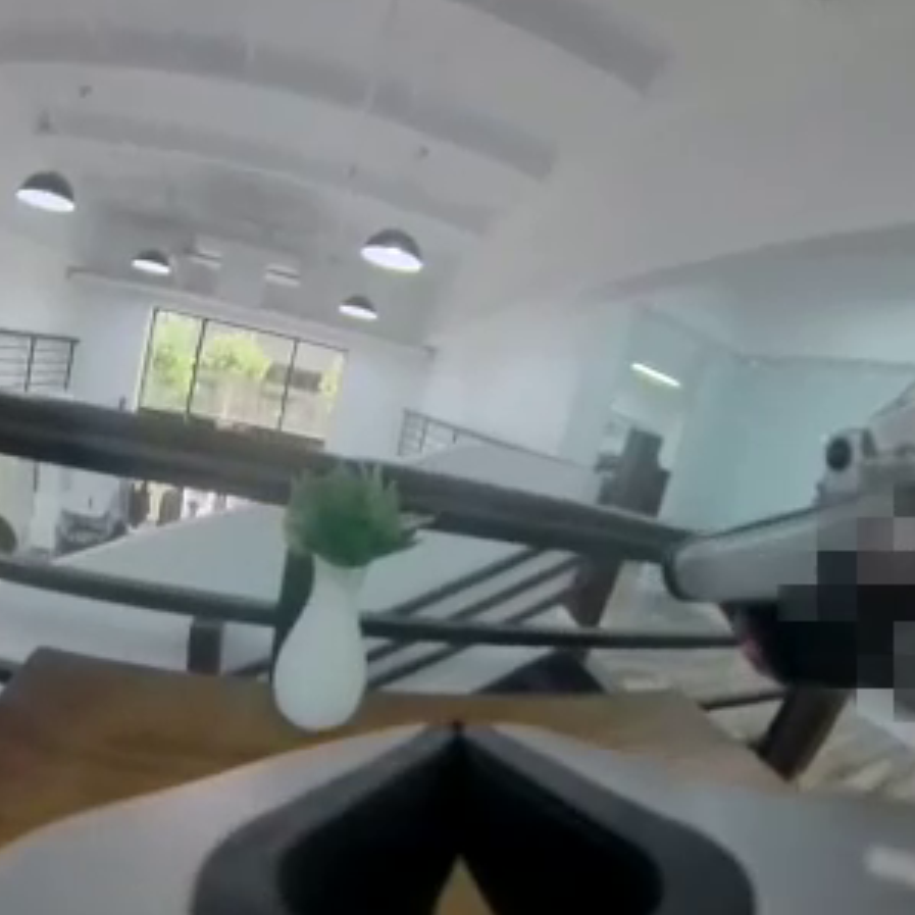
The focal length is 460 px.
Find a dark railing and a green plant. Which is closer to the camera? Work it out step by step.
Dark railing: pixel (555, 534), depth ~ 70.7 cm
Green plant: pixel (344, 512), depth ~ 43.7 cm
Comparison: 43.7 < 70.7
Answer: green plant
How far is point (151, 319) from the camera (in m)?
5.65
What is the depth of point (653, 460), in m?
2.45
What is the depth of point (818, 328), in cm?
300.8
